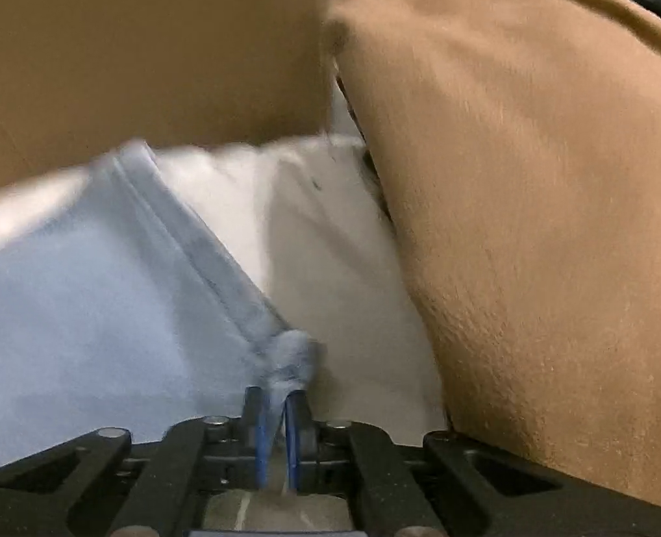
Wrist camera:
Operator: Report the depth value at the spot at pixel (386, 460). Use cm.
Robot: 8.0 cm
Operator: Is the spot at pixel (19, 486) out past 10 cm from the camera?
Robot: nope
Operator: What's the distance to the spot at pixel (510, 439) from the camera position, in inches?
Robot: 3.5 in
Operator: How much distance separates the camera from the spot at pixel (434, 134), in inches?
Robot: 5.0 in
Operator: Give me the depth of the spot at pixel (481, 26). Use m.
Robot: 0.159 m
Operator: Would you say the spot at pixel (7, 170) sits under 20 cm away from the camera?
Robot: nope
